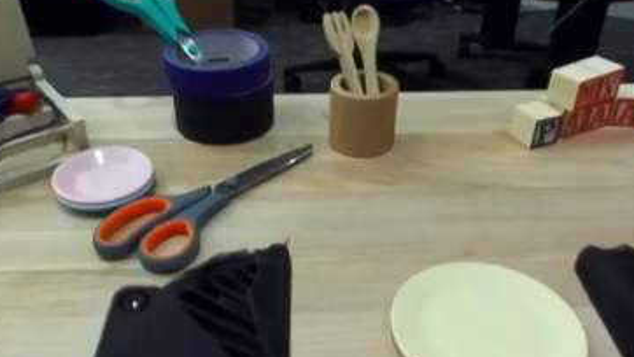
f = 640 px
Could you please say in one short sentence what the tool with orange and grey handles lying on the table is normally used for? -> It is normally used for cutting things such as paper.
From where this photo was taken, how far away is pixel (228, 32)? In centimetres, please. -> approx. 61.2 cm
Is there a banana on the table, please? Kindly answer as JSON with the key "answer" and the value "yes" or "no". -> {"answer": "no"}
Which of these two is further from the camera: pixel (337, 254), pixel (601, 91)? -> pixel (601, 91)
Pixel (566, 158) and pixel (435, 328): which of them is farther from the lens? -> pixel (566, 158)
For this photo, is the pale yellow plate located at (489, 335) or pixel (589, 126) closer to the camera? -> the pale yellow plate located at (489, 335)
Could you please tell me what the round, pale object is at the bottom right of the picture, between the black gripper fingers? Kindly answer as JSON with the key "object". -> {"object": "plate"}
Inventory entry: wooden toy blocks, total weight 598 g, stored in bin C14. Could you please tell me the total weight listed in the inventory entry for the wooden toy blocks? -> 598 g
